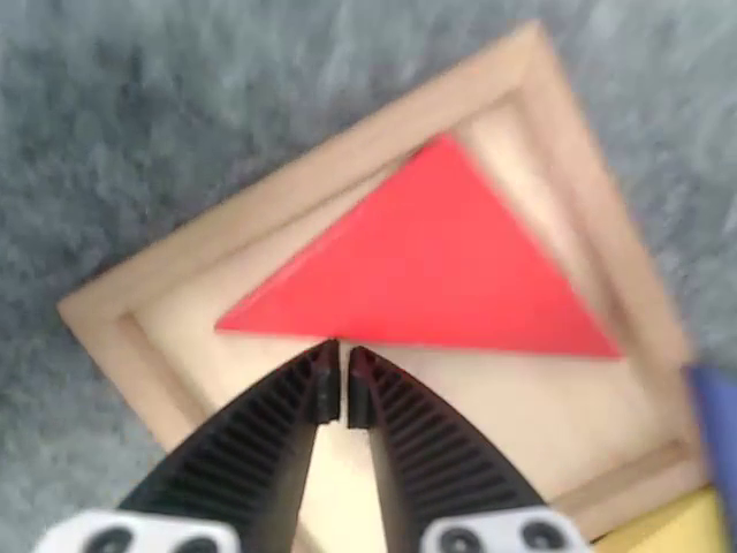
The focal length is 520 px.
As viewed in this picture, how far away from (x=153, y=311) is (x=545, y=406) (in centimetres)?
10.1

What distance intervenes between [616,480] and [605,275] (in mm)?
57

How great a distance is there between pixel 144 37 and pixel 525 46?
0.262 ft

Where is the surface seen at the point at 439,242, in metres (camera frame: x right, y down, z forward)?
(0.018, -0.006, 0.120)

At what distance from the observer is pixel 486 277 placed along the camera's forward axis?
0.12 meters

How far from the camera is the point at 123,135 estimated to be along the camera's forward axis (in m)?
0.12

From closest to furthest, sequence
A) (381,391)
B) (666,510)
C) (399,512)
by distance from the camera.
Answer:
(399,512) < (381,391) < (666,510)

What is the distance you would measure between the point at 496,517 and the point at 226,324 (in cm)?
7.5

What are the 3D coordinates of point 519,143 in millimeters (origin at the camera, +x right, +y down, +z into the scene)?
(35, -28, 117)

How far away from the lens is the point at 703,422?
0.12 meters

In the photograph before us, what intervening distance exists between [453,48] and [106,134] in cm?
7.8

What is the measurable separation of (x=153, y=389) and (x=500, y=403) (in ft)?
0.28

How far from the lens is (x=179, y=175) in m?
0.12

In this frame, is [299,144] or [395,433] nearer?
[395,433]

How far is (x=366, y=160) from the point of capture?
11.4cm

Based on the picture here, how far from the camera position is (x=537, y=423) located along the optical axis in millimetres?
136

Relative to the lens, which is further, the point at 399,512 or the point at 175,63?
the point at 175,63

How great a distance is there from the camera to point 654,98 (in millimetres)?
118

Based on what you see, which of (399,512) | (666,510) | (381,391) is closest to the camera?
(399,512)

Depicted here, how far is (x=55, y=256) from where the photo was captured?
0.12 metres

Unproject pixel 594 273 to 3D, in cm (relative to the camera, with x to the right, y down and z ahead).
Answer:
(5.5, 0.1, 12.3)

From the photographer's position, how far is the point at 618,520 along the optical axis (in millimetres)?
136

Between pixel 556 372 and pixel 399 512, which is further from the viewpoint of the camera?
pixel 556 372
